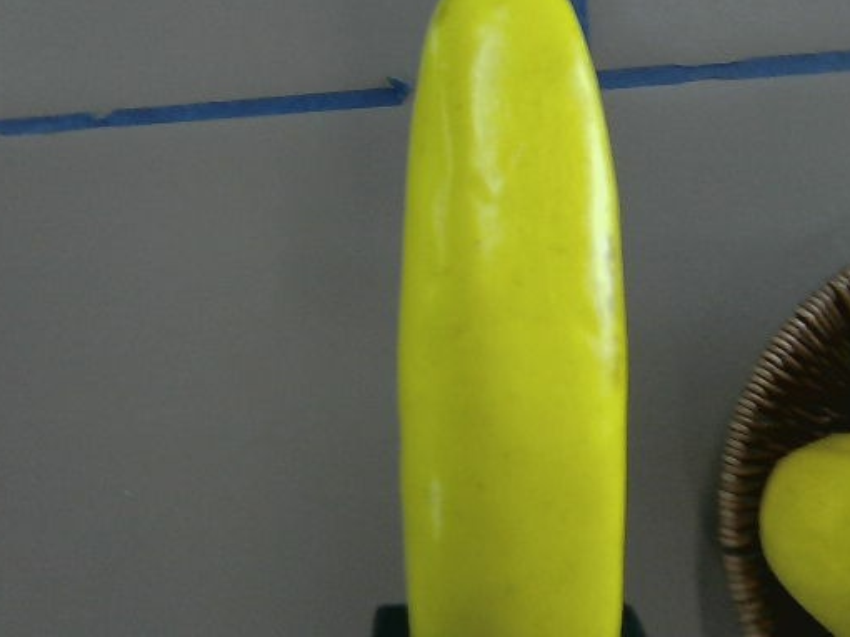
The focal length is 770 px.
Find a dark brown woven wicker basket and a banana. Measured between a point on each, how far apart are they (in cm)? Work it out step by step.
Dark brown woven wicker basket: at (804, 394), depth ≈ 30.6 cm
Banana: at (510, 312), depth ≈ 11.8 cm
Offset in the image plane ≈ 14.5 cm
Depth offset = 30.6 - 11.8 = 18.8 cm
Total distance = sqrt(offset in the image plane^2 + depth offset^2) = sqrt(14.5^2 + 18.8^2) = 23.7 cm
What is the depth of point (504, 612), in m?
0.112
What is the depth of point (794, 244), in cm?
34.3
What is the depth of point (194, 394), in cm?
39.6
